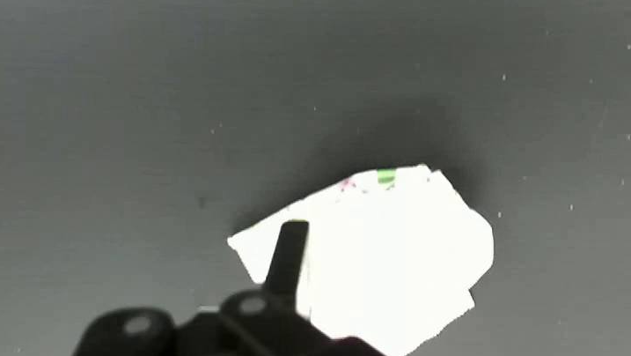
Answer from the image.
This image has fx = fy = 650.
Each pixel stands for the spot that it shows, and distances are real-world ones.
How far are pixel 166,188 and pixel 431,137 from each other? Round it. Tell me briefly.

~17 cm

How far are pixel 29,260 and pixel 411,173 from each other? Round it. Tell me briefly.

~27 cm

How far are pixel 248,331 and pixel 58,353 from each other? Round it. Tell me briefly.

~45 cm

